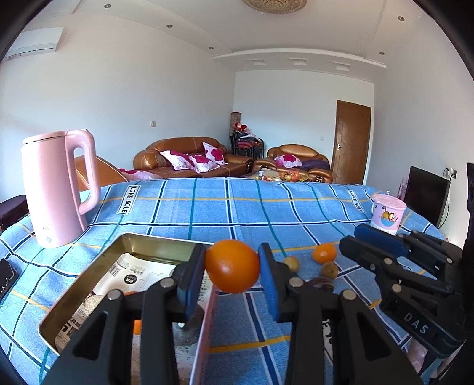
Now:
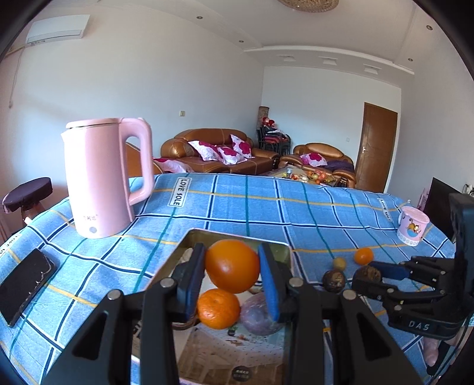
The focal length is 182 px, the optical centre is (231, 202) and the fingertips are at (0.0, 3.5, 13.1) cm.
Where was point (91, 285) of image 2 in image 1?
[41, 288]
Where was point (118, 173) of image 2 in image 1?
[67, 184]
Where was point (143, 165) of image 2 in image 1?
[88, 174]
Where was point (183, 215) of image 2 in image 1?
[129, 221]
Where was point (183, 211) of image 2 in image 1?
[129, 217]
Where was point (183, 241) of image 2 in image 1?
[113, 246]
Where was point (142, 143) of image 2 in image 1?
[86, 154]
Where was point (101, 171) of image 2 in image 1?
[51, 182]
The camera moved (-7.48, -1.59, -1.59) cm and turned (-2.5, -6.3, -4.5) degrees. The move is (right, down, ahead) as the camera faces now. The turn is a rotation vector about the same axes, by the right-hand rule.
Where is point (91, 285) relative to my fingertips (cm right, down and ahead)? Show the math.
In image 1: (41, 288)
Lens distortion: too large to triangulate
Estimated depth ≈ 17.1 cm
Right of the camera ≈ -19.0 cm
Down from the camera ≈ 11.2 cm
From the fingertips = (right, down, depth) - fingertips = (-19.0, 11.2, 17.1) - (0.0, 3.5, 13.1) = (-19.0, 7.7, 4.0) cm
Is that point where the fingertips would close? no
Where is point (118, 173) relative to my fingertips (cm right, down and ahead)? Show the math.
In image 1: (67, 184)
Lens distortion: too large to triangulate
Estimated depth ≈ 28.2 cm
Right of the camera ≈ -20.6 cm
Down from the camera ≈ -5.3 cm
From the fingertips = (right, down, depth) - fingertips = (-20.6, -5.3, 28.2) - (0.0, 3.5, 13.1) = (-20.6, -8.8, 15.1) cm
Is that point where the fingertips would close? no
